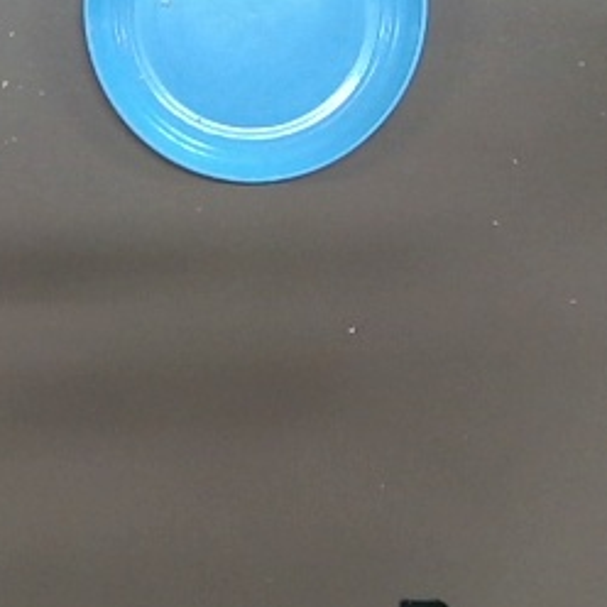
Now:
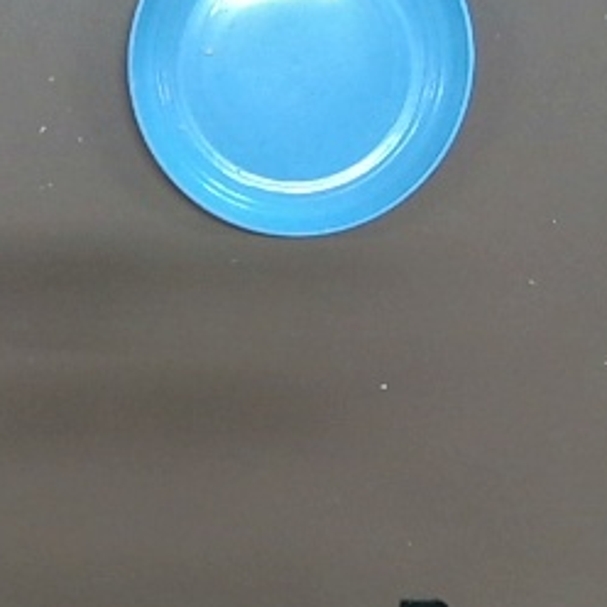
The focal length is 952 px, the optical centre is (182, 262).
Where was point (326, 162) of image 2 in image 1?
[286, 108]
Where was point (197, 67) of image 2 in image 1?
[154, 17]
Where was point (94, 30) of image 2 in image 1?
out of view
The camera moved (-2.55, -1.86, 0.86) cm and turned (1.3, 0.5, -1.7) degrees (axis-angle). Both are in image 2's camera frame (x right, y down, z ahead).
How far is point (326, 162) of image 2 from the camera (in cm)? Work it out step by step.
Same point in image 1: (286, 108)
Lens distortion: small
With the camera's turn undone = (286, 108) rotated by (-1.3, -0.5, 1.7) degrees = (281, 133)
Disparity in x = 281 − 326 = -45 px
Pixels from centre = 281 − 182 = 99 px
Depth = (focal length × move right − pixels from centre × move ahead) ÷ disparity = (952 × (-2.55) − 99 × 0.86) ÷ (-45) = (-2427.6 − 85.14) ÷ (-45) = -2512.74 ÷ (-45) = 55.8 cm
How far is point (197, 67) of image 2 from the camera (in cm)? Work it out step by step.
Same point in image 1: (154, 17)
Lens distortion: small
With the camera's turn undone = (154, 17) rotated by (-1.3, -0.5, 1.7) degrees = (153, 39)
Disparity in x = 153 − 197 = -44 px
Pixels from centre = 153 − 182 = -29 px
Depth = (focal length × move right − pixels from centre × move ahead) ÷ disparity = (952 × (-2.55) − (-29) × 0.86) ÷ (-44) = (-2427.6 − (-24.94)) ÷ (-44) = -2402.66 ÷ (-44) = 54.6 cm
